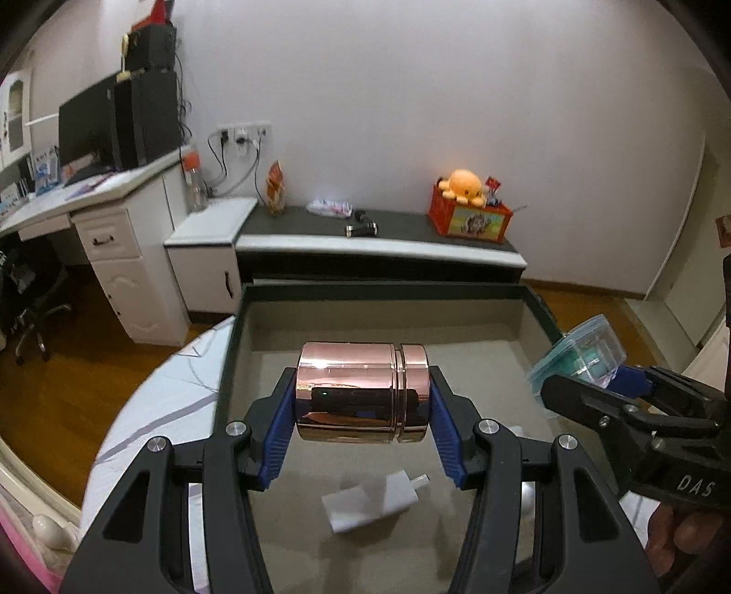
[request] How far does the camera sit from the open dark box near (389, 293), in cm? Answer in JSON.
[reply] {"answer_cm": 24.4}
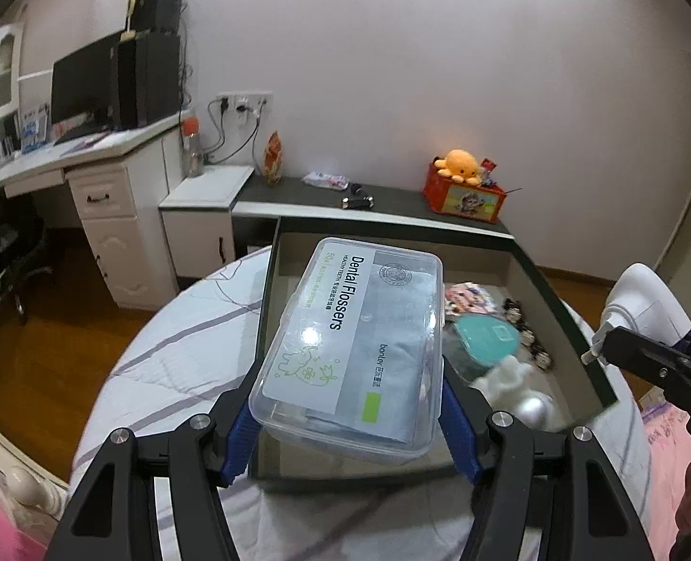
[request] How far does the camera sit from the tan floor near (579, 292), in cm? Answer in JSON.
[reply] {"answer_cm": 165.0}
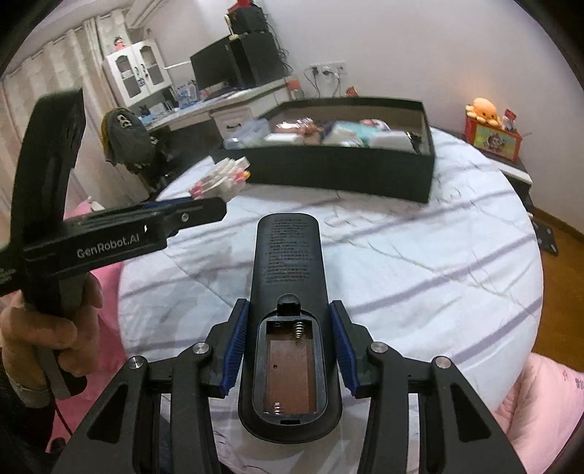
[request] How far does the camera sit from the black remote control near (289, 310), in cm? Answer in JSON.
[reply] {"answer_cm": 10.7}
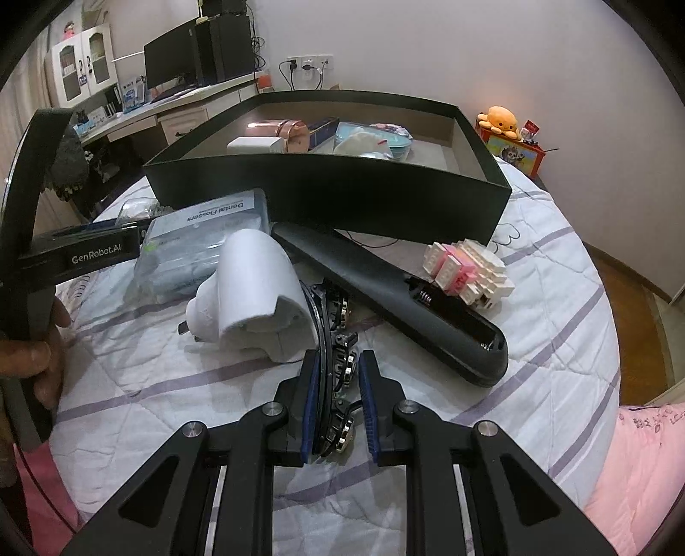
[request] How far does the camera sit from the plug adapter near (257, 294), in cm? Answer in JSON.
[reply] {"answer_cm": 9.3}
